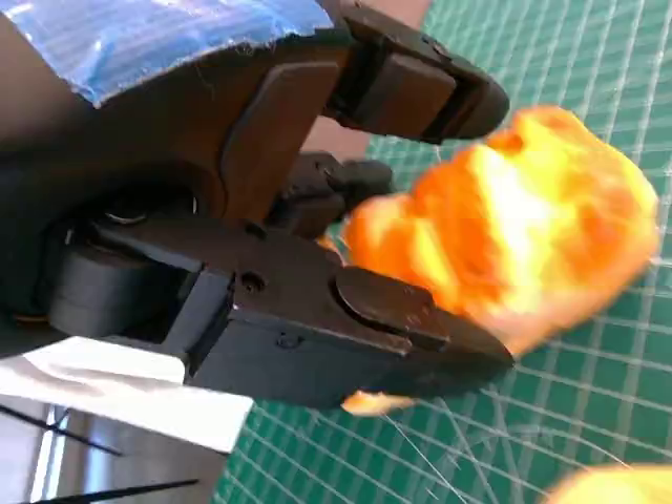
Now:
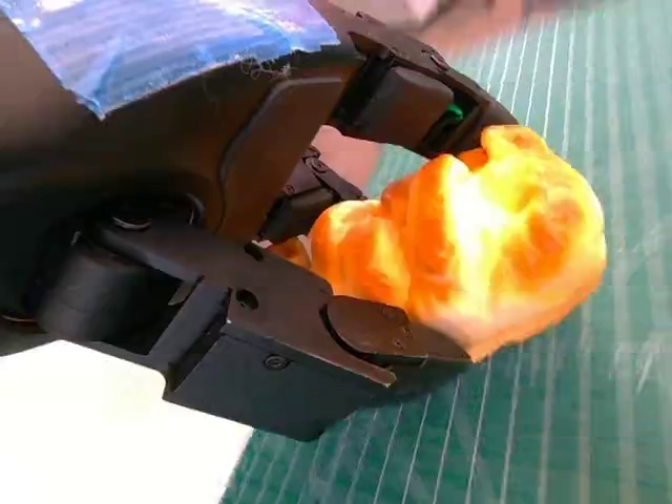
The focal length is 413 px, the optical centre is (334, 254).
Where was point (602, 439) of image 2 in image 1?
[616, 339]
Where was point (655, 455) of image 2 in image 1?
[669, 357]
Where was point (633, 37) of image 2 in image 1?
out of view
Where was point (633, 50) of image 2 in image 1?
out of view
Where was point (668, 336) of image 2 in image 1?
out of view
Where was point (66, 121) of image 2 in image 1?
on the gripper
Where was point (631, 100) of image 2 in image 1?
out of view
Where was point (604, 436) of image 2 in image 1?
[619, 336]
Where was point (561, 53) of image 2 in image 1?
out of view
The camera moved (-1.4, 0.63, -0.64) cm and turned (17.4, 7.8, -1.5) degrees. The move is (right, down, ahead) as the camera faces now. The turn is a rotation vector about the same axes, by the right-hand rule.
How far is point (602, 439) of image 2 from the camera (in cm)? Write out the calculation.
In image 1: (616, 339)
Lens distortion: small
With the camera's turn undone = (616, 339) rotated by (-17.4, -7.8, 1.5) degrees = (562, 477)
Shift in x = 562 - 602 = -40 px
Pixels from centre = 562 - 334 = 228 px
Depth = (focal length * move right - pixels from centre * move ahead) / shift = (413 * (-1.4) - 228 * (-0.64)) / (-40) = (-578.2 - (-145.92)) / (-40) = -432.28 / (-40) = 10.8 cm
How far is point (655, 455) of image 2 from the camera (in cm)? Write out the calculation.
In image 1: (669, 357)
Lens distortion: small
With the camera's turn undone = (669, 357) rotated by (-17.4, -7.8, 1.5) degrees = (615, 496)
Shift in y = 496 - 455 = 41 px
Pixels from centre = 496 - 254 = 242 px
Depth = (focal length * move down - pixels from centre * move ahead) / shift = (413 * 0.63 - 242 * (-0.64)) / 41 = (260.19 - (-154.88)) / 41 = 415.07 / 41 = 10.1 cm
